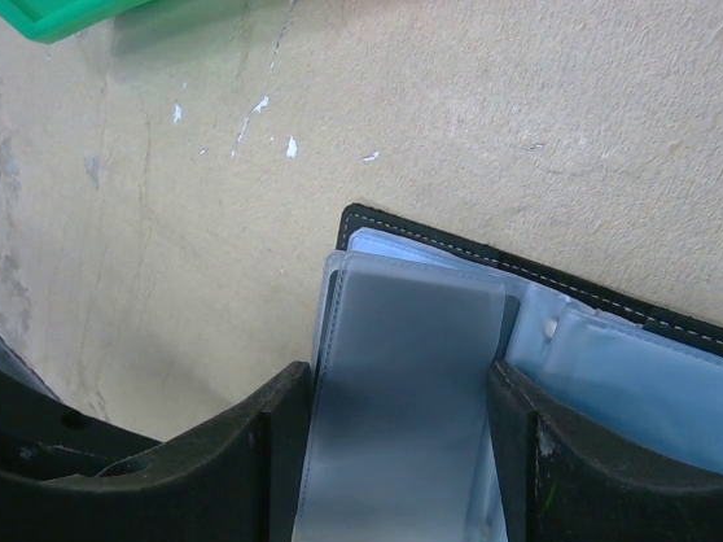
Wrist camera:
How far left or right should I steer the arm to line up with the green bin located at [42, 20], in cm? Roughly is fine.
Left: 14 centimeters

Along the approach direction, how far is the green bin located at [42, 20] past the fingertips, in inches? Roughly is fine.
5 inches

